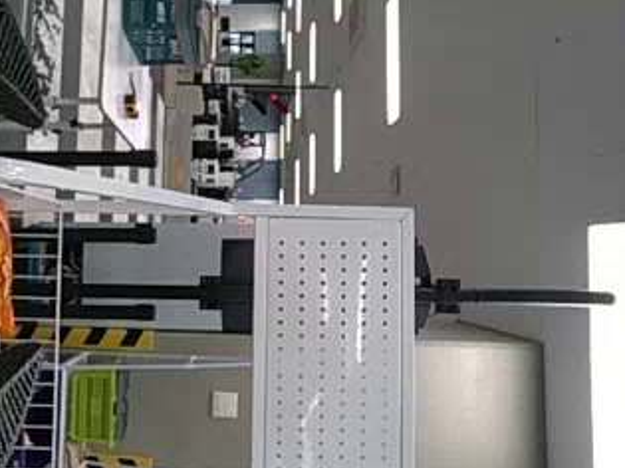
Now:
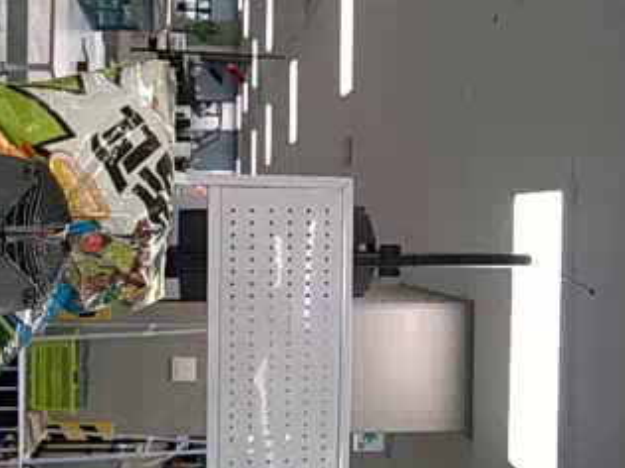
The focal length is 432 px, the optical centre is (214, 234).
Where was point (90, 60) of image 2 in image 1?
[137, 93]
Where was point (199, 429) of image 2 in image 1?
out of view
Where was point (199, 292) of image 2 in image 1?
[243, 324]
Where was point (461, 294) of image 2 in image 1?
[528, 334]
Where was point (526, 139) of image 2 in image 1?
[600, 166]
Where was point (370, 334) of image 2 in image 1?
[425, 374]
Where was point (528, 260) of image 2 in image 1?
[610, 299]
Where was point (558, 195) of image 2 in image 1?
out of view
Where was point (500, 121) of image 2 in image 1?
[568, 147]
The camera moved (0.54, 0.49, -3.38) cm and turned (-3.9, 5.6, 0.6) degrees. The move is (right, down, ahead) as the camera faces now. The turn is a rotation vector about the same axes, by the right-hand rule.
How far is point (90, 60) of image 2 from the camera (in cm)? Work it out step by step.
Match in image 1: (137, 93)
Lens distortion: small
Corrected for the turn = (137, 93) rotated by (3.9, -5.6, -0.6) degrees = (88, 57)
Parallax in y = 57 - 60 = -3 px, too small to triangulate
Estimated depth ~ 170.3 cm
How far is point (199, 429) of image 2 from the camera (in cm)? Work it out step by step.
Match in image 1: out of view, so can't triangulate
Estimated depth ~ 222.5 cm
